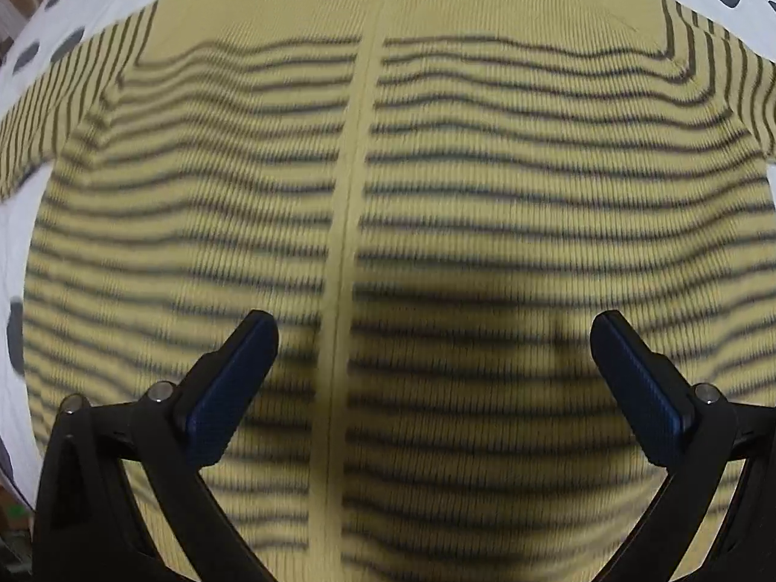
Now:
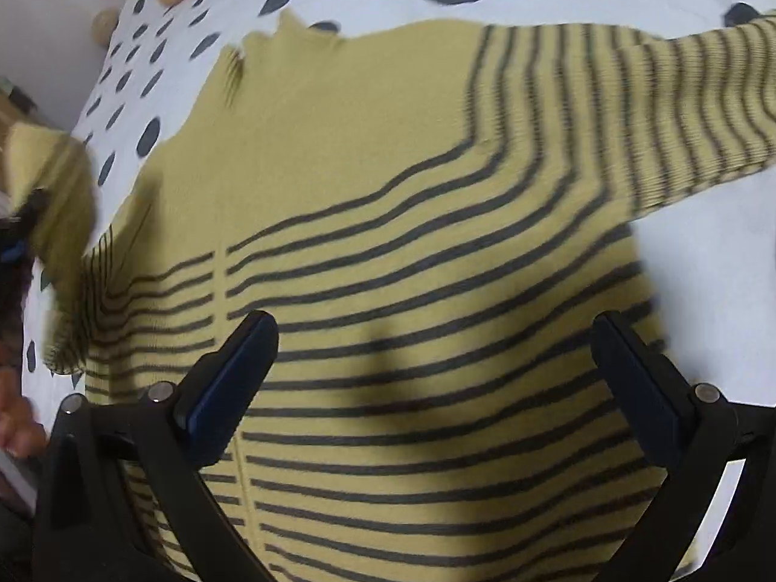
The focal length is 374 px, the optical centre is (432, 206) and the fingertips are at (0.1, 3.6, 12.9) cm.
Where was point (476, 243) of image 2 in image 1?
[667, 123]
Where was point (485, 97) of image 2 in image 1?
[678, 32]
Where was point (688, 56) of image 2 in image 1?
out of view
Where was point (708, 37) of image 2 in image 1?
out of view
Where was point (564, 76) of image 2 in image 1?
[728, 50]
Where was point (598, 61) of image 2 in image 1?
[748, 53]
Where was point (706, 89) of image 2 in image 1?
out of view
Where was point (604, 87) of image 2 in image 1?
[749, 70]
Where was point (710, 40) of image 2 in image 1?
out of view
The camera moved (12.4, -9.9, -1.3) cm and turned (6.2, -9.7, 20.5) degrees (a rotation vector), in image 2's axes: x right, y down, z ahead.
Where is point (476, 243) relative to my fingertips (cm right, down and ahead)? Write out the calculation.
In image 1: (667, 123)
Lens distortion: too large to triangulate
Estimated depth ≈ 17.9 cm
Right of the camera = (x − centre x) × depth ÷ focal length = (476 − 432) × 17.9 ÷ 374 = 2.1 cm
Down from the camera = (y − centre y) × depth ÷ focal length = (243 − 206) × 17.9 ÷ 374 = 1.8 cm
From the fingertips = (right, down, depth) − fingertips = (2.1, 1.8, 17.9) − (0.1, 3.6, 12.9) = (2.0, -1.8, 5.0) cm
Between the fingers? no
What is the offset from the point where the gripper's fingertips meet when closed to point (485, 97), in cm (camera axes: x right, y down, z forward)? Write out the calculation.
In image 1: (678, 32)
Lens distortion: too large to triangulate
Estimated depth ≈ 20.1 cm
Right of the camera ≈ 3.0 cm
Down from the camera ≈ -6.1 cm
From the fingertips = (right, down, depth) − fingertips = (3.0, -6.1, 20.1) − (0.1, 3.6, 12.9) = (2.9, -9.7, 7.2) cm
Between the fingers? no
